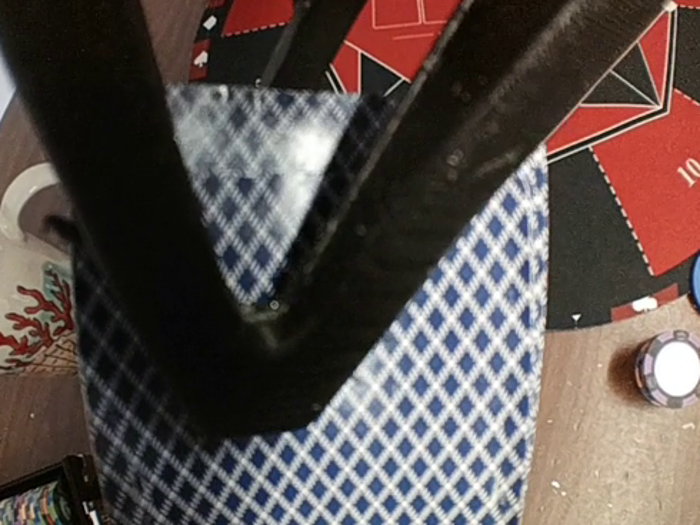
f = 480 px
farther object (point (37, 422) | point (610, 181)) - point (37, 422)
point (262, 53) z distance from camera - 34.2 centimetres
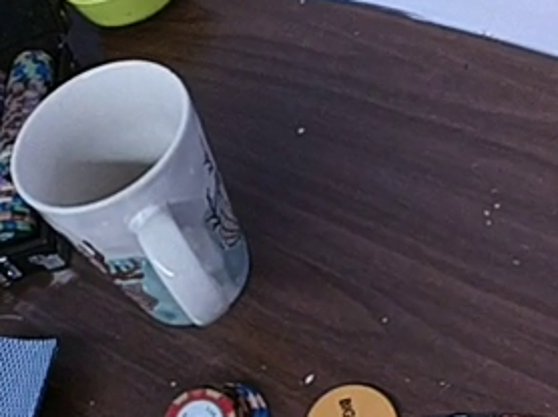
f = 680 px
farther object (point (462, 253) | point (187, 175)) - point (462, 253)
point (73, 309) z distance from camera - 42.5 centimetres
